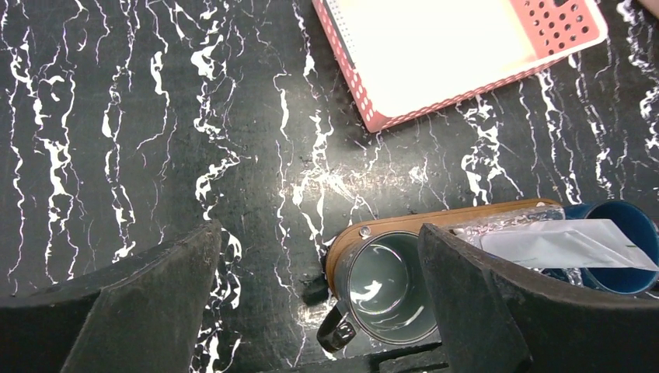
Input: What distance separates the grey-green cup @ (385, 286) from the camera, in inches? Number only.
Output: 14
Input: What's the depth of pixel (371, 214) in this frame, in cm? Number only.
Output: 39
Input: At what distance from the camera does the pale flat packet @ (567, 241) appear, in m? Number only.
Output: 0.21
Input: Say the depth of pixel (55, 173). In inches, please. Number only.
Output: 14
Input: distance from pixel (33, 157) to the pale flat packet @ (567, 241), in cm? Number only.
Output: 50
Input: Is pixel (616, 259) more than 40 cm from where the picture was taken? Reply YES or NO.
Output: NO.
